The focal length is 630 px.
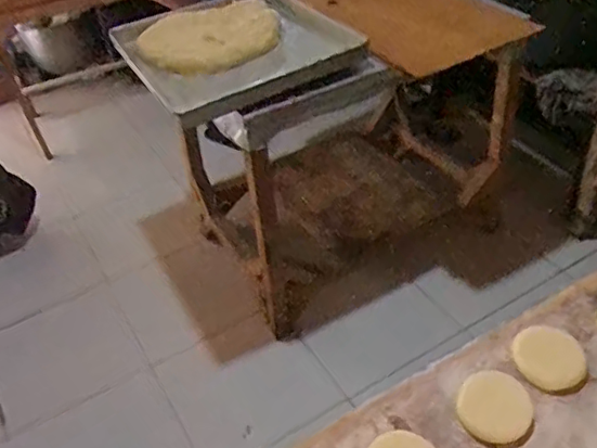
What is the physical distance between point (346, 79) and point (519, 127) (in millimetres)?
722

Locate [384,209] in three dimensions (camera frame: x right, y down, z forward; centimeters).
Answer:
(28.1, -4.6, 205.5)

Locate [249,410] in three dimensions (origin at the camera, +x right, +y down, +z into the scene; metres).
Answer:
(-0.143, 0.550, 1.869)

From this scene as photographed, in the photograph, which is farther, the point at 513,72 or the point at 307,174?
the point at 307,174

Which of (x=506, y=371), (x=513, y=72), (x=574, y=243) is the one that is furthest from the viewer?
(x=574, y=243)

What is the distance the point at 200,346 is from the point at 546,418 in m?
1.360

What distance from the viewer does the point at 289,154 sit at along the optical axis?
1.942m

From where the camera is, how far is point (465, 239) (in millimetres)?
2051

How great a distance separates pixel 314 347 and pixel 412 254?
1.537 feet

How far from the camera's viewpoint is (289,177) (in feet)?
6.285

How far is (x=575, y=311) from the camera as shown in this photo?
0.665 meters

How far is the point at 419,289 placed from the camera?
1987 millimetres

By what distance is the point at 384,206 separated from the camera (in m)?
2.053

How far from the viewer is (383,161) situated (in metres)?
2.010

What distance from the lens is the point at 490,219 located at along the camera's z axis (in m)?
2.026

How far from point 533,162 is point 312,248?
2.434 ft

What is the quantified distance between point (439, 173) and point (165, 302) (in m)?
0.938

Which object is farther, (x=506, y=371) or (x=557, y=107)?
(x=557, y=107)

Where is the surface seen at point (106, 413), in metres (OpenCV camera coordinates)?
(-0.529, 0.524, 1.759)

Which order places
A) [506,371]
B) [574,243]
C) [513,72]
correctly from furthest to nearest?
[574,243] → [513,72] → [506,371]

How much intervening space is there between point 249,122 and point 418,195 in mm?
786

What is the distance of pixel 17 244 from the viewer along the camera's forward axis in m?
2.050
